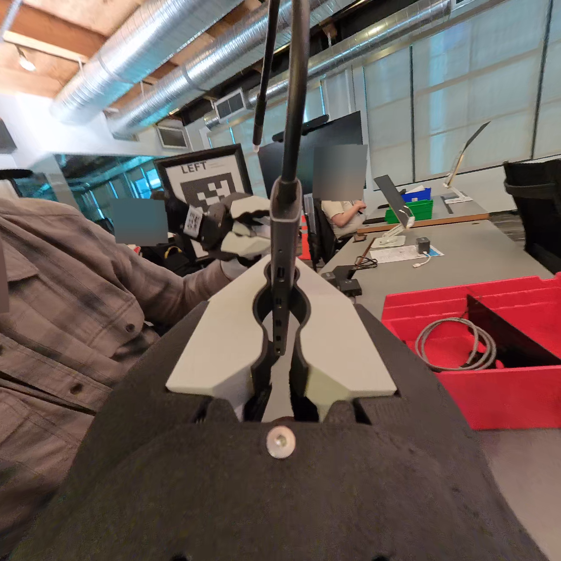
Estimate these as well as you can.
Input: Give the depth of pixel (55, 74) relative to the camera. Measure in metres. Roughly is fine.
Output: 3.47 m
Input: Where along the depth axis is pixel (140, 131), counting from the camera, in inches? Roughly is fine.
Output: 184 in
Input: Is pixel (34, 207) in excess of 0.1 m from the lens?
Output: yes
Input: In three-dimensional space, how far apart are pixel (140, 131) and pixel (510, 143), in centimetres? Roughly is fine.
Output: 642 cm
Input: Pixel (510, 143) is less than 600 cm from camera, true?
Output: yes
